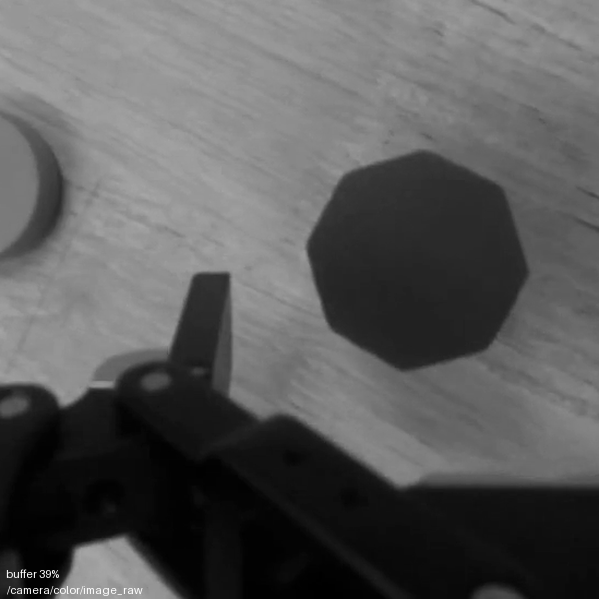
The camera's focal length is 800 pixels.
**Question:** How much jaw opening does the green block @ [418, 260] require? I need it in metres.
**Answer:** About 0.037 meters, judging by the image.

